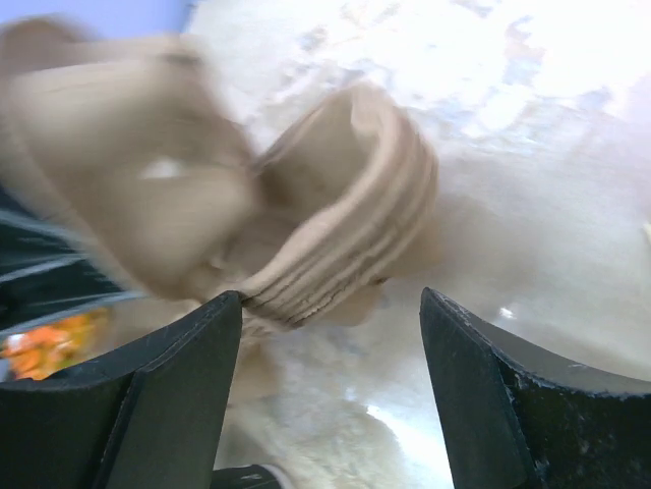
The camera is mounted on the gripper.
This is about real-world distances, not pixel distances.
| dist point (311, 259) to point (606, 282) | 6 inches. |
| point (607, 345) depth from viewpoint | 7 inches. |
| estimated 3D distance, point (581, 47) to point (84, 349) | 16 inches. |
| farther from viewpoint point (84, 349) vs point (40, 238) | Point (84, 349). |
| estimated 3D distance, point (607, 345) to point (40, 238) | 10 inches. |
